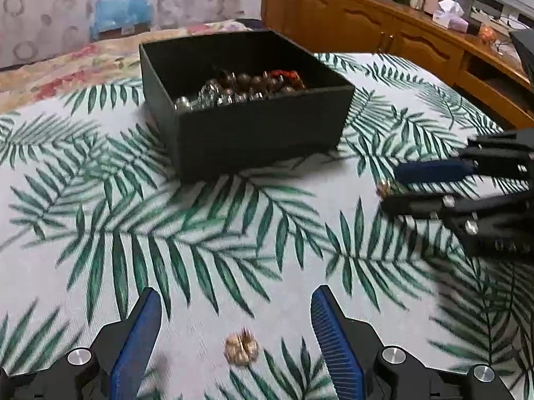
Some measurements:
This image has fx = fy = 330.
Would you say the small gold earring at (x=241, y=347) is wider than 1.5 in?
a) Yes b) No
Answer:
b) No
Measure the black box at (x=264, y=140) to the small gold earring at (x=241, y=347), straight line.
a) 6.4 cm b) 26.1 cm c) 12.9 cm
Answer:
c) 12.9 cm
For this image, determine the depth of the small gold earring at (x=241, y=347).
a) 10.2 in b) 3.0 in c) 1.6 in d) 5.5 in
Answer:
d) 5.5 in
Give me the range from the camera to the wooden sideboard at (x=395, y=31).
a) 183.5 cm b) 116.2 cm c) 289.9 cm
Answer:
b) 116.2 cm
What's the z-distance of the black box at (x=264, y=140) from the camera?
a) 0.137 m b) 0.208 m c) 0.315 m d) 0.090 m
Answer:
b) 0.208 m
